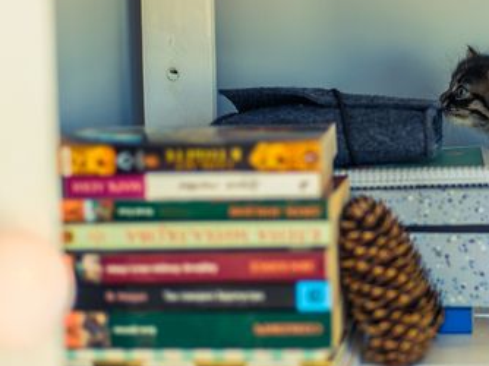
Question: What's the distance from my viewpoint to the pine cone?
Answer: 1.34 m

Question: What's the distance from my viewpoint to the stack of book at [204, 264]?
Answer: 1.30 m

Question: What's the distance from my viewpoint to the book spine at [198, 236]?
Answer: 1.30 m

